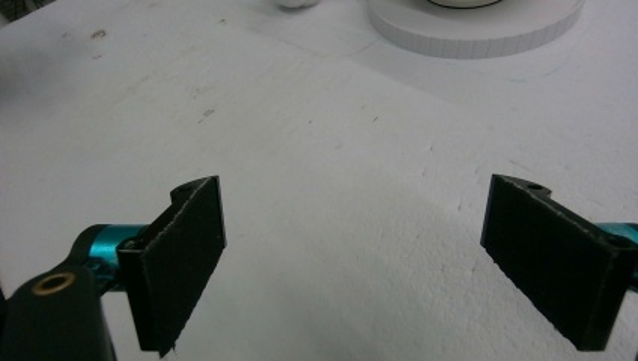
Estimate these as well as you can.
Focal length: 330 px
Distance of point (x=103, y=97) relative to point (x=45, y=226) (cm)?
13.4 cm
What's the depth of point (x=66, y=106) in this frame (cm)?
29.1 cm
Between point (x=385, y=235) and point (x=103, y=97), how much farther out is the latter (cm)?
12.9 cm
Distance between point (x=66, y=106) and point (x=525, y=194) please
Report lengths in cm.
35.5 cm
Tell me how far it is between point (x=301, y=91) and point (x=385, y=235). Report lengths in cm.
13.3 cm
